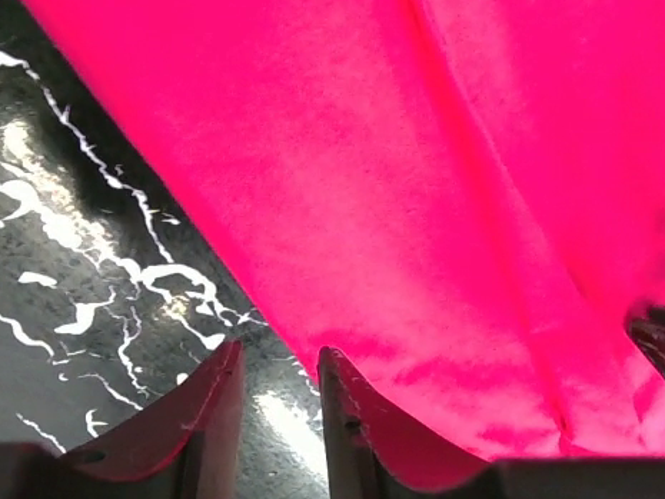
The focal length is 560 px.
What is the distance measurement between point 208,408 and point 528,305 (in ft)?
0.614

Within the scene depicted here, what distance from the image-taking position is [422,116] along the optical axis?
0.639 feet

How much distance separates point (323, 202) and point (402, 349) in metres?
0.080

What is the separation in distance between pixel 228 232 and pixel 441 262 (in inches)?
3.46

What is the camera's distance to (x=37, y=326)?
18.2 centimetres

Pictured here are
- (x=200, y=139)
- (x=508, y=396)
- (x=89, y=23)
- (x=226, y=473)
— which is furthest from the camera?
(x=508, y=396)

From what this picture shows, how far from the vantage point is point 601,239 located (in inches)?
9.89

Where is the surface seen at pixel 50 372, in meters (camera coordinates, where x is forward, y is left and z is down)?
(0.191, 0.102, 0.044)

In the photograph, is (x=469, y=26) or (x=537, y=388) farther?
(x=537, y=388)

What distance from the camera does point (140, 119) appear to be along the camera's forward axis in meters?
0.163

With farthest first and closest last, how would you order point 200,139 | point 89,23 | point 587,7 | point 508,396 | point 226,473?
point 508,396, point 587,7, point 200,139, point 89,23, point 226,473

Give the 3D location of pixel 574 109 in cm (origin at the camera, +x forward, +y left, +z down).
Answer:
(21.7, -8.9, -5.2)

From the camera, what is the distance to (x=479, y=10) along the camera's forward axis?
0.609ft

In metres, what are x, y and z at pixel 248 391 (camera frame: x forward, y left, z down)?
(0.228, 0.035, 0.059)

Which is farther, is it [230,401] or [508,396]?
[508,396]

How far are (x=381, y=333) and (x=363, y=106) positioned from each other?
94 millimetres

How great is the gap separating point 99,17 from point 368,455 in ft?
0.436

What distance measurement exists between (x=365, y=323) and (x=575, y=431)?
0.145m

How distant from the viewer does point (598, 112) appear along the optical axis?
0.222 m

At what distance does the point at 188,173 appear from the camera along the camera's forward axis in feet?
0.574

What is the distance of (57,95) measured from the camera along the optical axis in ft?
0.510

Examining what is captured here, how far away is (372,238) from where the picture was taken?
211 millimetres

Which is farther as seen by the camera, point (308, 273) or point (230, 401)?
point (308, 273)
